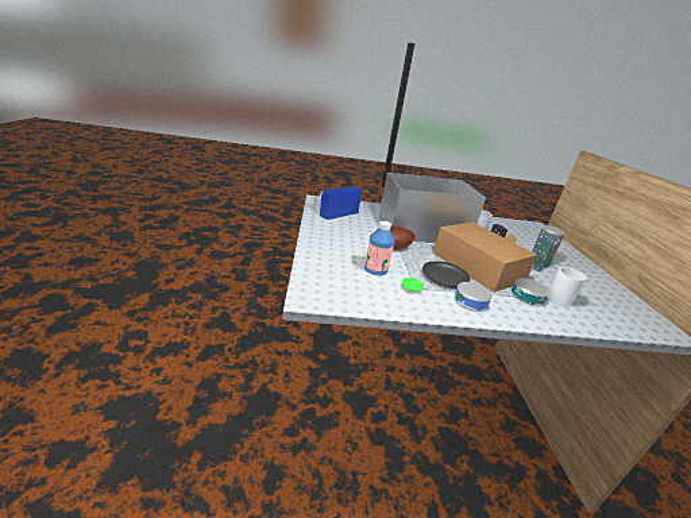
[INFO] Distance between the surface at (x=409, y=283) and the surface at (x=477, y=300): 0.172 metres
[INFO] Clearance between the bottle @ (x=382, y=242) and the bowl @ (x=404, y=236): 0.083 metres
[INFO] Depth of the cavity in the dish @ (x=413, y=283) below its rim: 0.010 metres
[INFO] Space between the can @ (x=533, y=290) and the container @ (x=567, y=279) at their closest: 0.020 metres
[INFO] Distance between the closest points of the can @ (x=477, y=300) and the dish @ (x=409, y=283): 0.079 metres
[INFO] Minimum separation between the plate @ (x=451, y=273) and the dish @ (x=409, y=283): 0.033 metres
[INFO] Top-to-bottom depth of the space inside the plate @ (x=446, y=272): 0.012 metres
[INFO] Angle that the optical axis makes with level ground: 28°
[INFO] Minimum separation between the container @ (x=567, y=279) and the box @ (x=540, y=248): 0.123 metres
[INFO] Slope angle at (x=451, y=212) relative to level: 90°
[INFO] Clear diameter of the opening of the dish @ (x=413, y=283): 0.056 metres
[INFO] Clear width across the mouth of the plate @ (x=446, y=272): 0.129 metres
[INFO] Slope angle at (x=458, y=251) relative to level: 90°
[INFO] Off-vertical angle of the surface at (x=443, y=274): 89°
